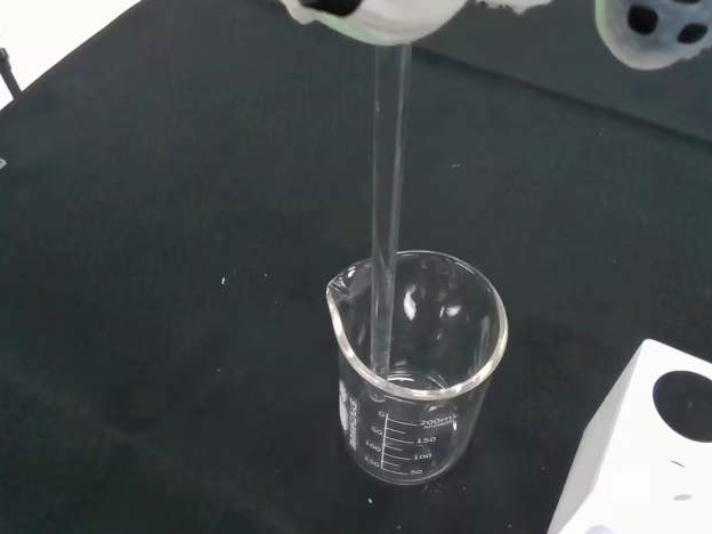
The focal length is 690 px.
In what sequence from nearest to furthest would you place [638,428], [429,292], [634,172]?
[638,428] → [429,292] → [634,172]

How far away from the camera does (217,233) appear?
0.422 m

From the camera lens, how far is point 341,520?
12.55 inches

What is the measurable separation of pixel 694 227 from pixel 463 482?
22.3cm

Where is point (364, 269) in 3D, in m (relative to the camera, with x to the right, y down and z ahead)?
(0.004, 0.001, 0.289)

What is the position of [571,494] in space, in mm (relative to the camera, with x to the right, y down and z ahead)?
(91, 96, 296)

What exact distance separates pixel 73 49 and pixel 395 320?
1.211 ft

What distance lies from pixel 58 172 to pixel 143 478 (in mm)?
220

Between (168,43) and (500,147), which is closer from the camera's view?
(500,147)

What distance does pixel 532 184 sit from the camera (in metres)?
0.450

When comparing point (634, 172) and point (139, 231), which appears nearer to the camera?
point (139, 231)

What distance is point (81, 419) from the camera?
1.142 feet

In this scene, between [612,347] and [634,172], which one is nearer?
[612,347]

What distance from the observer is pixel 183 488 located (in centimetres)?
32.7

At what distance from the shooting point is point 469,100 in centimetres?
50.0

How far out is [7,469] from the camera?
1.091 feet

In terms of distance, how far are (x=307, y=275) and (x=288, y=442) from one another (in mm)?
102

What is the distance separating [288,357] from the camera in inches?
14.56

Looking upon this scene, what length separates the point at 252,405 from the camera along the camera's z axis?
353 millimetres

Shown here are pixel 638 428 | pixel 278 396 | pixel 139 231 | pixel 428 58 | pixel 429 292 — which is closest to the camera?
pixel 638 428

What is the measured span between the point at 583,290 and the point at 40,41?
1020mm

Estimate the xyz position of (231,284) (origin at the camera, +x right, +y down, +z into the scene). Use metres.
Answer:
(-0.071, 0.010, 0.399)

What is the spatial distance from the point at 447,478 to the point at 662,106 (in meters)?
0.322
